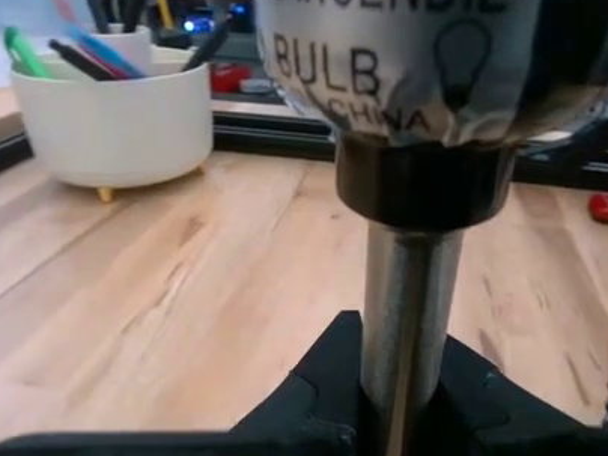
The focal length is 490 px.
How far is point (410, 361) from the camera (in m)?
0.068
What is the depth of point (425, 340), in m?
0.067
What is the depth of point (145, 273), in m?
0.315
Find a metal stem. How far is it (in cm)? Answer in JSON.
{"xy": [413, 258], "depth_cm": 6.2}
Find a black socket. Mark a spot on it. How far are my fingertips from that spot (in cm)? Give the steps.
Where the fingertips would meet: at (383, 337), depth ≈ 11.0 cm
Black socket: at (429, 188), depth ≈ 5.7 cm
Ahead = object depth - fingertip depth = 5.7 - 11.0 = -5.3 cm
Right of the fingertips ≈ 0.1 cm
Down from the fingertips ≈ -2.6 cm
Distance = sqrt(ahead^2 + right^2 + down^2) = sqrt((-5.3)^2 + 0.1^2 + (-2.6)^2) = 5.9 cm
